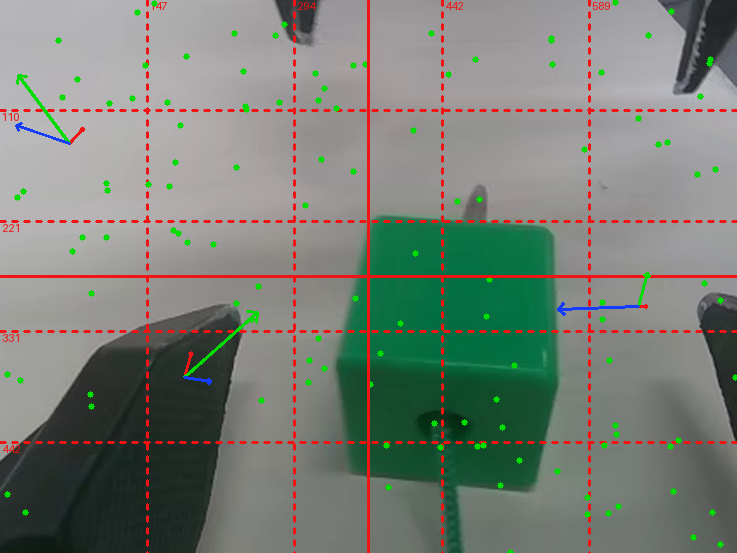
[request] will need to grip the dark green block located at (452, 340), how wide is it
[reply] around 28 millimeters
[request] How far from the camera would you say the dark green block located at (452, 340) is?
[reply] around 87 millimeters
